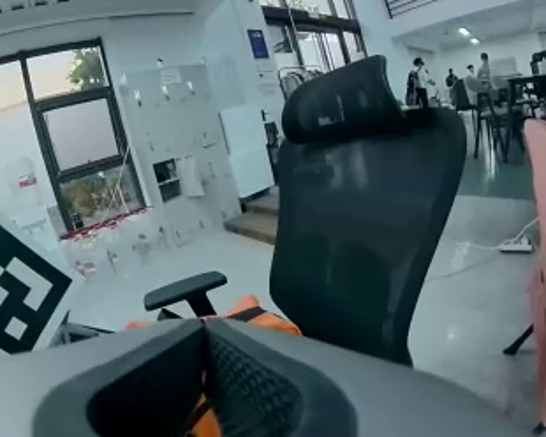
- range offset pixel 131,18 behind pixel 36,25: 0.7 m
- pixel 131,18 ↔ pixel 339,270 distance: 3.4 m
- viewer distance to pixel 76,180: 2.4 m
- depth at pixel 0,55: 1.6 m
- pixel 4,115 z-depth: 1.8 m
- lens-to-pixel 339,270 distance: 0.6 m
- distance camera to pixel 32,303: 0.1 m
